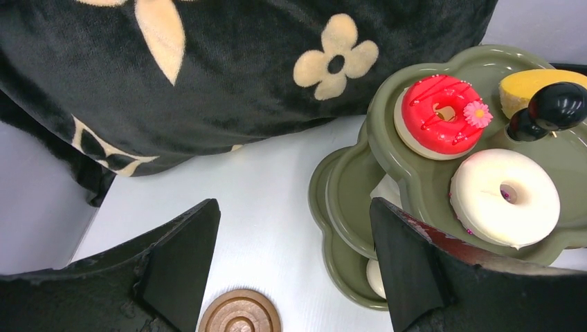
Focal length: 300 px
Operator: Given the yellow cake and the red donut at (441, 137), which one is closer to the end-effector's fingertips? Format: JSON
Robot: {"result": "red donut"}
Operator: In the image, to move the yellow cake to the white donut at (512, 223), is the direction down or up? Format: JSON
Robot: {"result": "down"}
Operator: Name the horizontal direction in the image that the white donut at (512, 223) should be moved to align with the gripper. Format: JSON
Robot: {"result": "left"}
